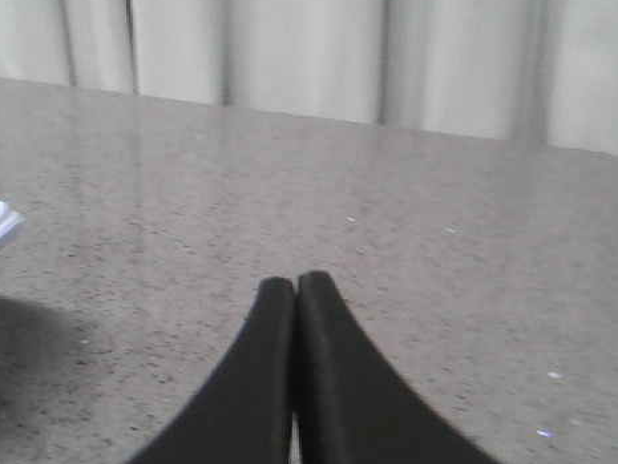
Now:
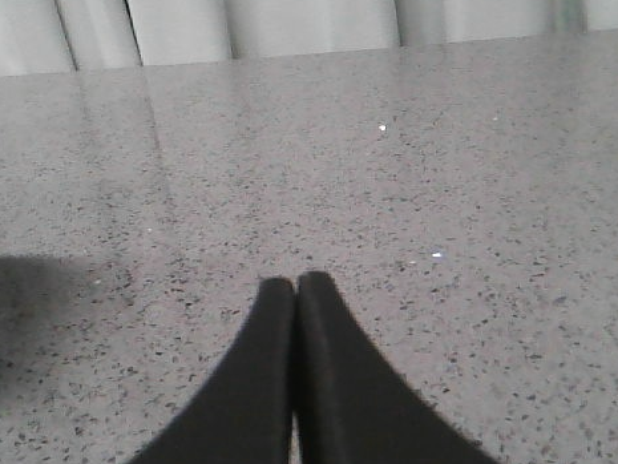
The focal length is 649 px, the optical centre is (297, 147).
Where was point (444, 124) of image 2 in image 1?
[405, 225]
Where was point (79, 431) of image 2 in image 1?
out of view
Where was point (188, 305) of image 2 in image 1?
[161, 382]
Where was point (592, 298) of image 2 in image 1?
[497, 437]
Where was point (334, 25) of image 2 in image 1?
[323, 94]
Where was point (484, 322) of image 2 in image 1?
hidden
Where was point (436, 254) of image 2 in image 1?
hidden
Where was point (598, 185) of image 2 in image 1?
[524, 321]
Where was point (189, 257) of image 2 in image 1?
[166, 330]
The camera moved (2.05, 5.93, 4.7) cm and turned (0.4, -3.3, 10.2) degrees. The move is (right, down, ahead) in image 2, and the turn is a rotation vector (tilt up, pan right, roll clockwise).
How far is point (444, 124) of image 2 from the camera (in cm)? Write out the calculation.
Match in image 1: (405, 225)
Lens distortion: small
Without the rotation = (405, 225) rotated by (-0.4, 3.3, -10.2) degrees = (456, 207)
Parallax in y = 207 - 124 = 83 px
Pixels from centre = 207 - 147 = 60 px
Depth = (focal length · move down - pixels from centre · move ahead) / parallax = (649 · 5.93 - 60 · 4.7) / 83 = (3848.57 - 282) / 83 = 3566.57 / 83 = 43.0 cm
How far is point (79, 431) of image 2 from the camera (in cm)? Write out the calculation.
Match in image 1: out of view, so can't triangulate
Depth ≈ 22.1 cm
